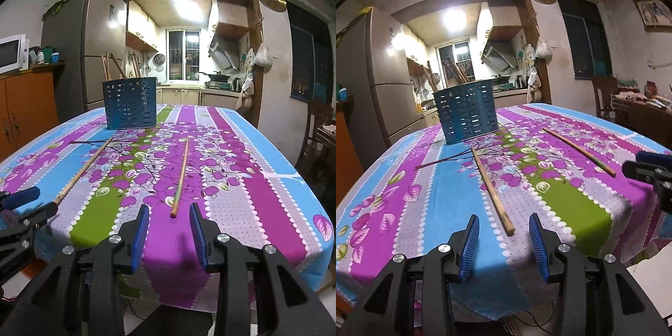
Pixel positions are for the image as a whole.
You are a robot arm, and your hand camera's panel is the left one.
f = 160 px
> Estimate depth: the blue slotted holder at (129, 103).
38.6 centimeters.
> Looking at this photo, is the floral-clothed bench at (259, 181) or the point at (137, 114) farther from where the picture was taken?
The point at (137, 114).
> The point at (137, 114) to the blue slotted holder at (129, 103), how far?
3.7 centimeters.
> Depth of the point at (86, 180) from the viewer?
21.6 centimeters.
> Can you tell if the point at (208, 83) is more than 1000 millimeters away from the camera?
Yes.
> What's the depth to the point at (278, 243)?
11.8 centimeters.
